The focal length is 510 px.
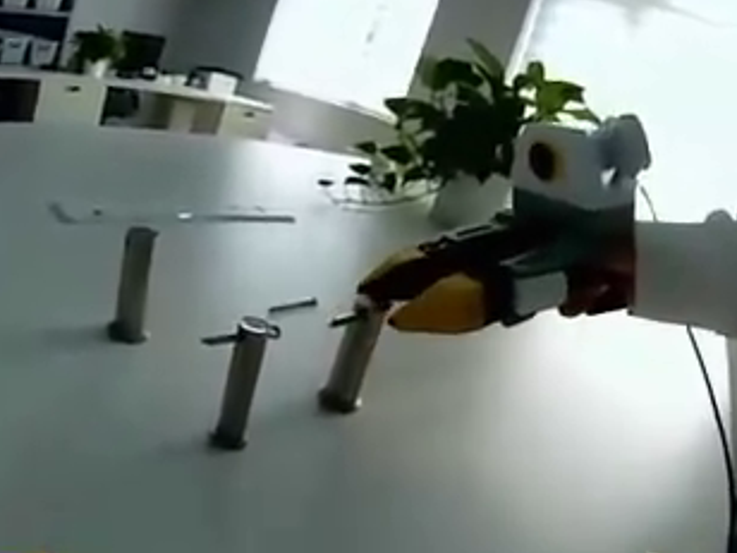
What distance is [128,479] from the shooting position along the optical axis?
0.589 ft

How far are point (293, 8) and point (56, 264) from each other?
440.8 centimetres

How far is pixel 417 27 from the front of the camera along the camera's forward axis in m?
3.164

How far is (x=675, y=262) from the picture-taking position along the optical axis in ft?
0.925

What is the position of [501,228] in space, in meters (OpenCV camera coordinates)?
(0.085, -0.032, 0.317)

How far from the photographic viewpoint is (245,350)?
0.674 feet

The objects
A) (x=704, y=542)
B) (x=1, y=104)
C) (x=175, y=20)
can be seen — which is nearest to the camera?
(x=704, y=542)

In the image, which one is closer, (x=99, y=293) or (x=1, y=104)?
(x=99, y=293)

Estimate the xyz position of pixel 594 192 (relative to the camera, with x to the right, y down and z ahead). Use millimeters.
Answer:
(130, -51, 271)

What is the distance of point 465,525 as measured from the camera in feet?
0.728

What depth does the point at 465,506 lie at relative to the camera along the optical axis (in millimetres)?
235

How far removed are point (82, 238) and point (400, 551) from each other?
35.6 cm

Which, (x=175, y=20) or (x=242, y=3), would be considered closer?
(x=242, y=3)

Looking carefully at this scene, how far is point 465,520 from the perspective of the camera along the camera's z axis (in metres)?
0.225

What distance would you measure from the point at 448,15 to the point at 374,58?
721 mm

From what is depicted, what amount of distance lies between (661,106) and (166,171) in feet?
7.760

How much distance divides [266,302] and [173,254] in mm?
101

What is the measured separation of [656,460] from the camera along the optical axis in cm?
34.9

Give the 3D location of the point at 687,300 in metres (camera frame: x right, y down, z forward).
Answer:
(0.207, 0.009, 0.283)

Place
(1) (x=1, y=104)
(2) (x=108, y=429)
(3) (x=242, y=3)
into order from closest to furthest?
(2) (x=108, y=429), (1) (x=1, y=104), (3) (x=242, y=3)

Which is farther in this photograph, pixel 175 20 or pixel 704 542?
pixel 175 20

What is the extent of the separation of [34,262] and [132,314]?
0.128m

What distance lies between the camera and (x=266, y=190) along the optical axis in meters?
0.744
